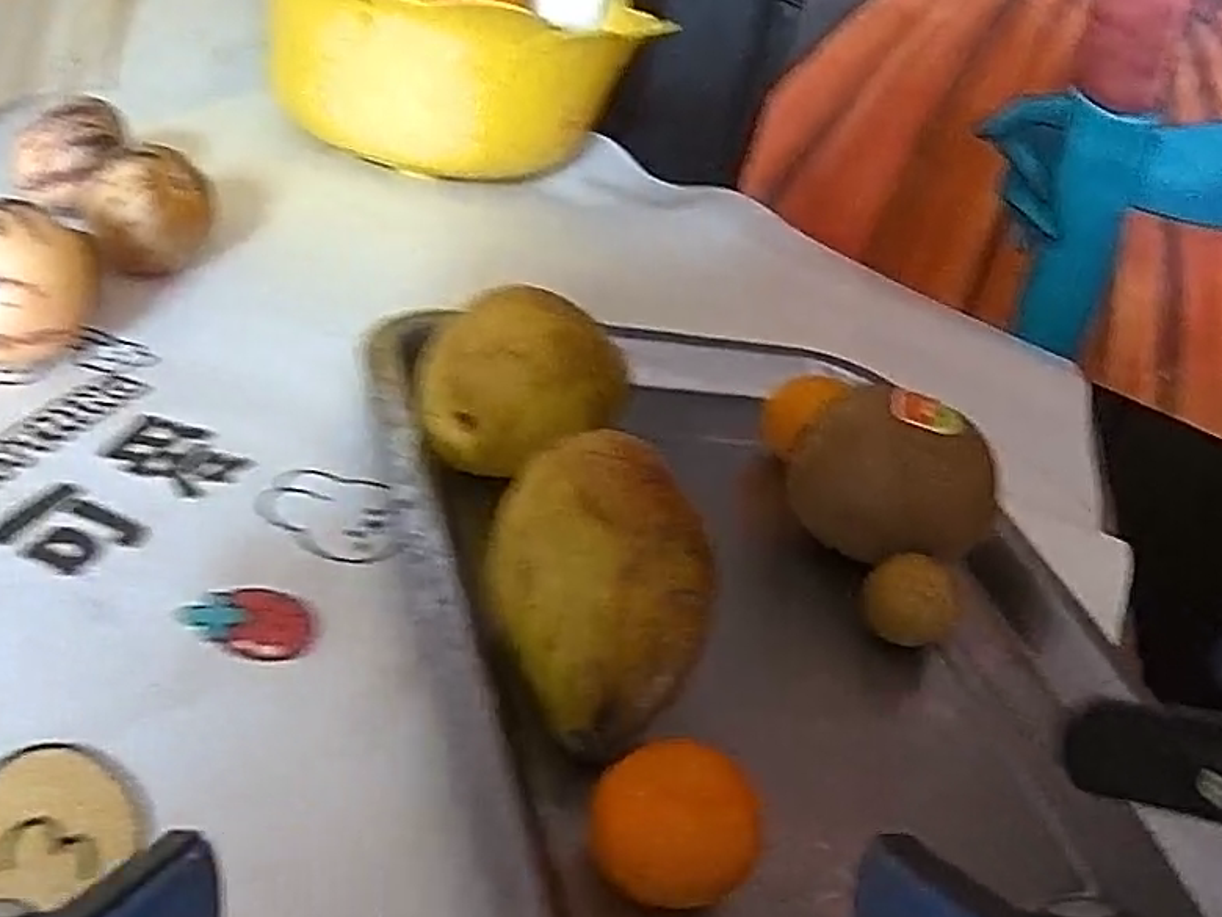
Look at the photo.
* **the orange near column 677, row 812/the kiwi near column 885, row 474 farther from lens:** kiwi
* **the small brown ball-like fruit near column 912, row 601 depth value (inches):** 12.0
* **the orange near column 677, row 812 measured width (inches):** 1.3
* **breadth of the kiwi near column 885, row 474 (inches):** 2.5
